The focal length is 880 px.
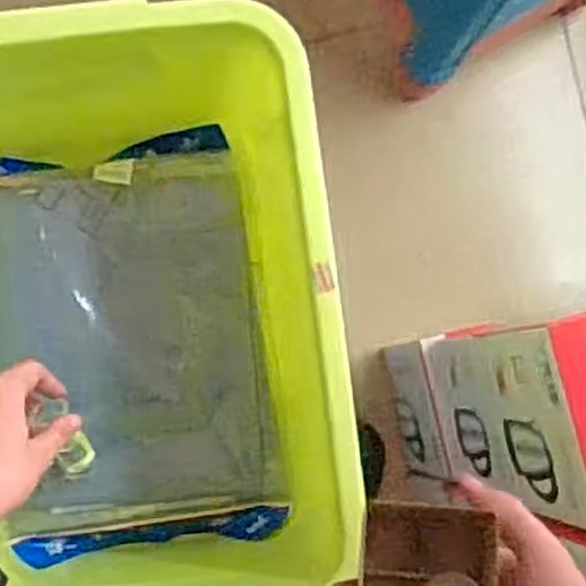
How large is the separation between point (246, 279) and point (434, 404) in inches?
16.98

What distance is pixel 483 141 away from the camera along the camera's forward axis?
1633 millimetres

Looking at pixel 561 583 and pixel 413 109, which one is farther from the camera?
pixel 413 109

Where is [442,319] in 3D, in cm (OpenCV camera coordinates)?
(28.3, 5.5, 172.1)

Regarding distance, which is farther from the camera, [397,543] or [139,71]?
[139,71]

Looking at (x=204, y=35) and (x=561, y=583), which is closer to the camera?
(x=561, y=583)

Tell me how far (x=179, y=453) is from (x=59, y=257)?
239 mm

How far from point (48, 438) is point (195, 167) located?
396mm

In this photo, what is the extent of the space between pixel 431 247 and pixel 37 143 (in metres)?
0.914

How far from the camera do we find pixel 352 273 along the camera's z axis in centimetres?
174.7

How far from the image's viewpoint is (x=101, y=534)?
921 mm

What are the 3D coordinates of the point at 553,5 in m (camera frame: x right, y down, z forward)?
(0.412, -0.451, 1.527)

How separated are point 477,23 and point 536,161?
0.397m

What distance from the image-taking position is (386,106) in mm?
1642

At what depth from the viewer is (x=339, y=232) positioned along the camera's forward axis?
5.616ft

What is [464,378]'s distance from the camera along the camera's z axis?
115.5 cm

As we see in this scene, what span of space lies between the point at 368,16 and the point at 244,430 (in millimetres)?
890

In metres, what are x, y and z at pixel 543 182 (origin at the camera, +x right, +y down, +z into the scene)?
(0.433, -0.185, 1.619)

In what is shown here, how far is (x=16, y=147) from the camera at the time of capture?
951mm

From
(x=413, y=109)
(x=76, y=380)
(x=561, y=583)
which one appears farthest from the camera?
(x=413, y=109)

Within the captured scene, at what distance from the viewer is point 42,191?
2.965 feet

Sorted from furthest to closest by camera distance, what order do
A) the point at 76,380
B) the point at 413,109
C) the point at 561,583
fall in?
the point at 413,109 > the point at 76,380 > the point at 561,583

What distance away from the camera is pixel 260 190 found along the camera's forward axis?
3.074 feet
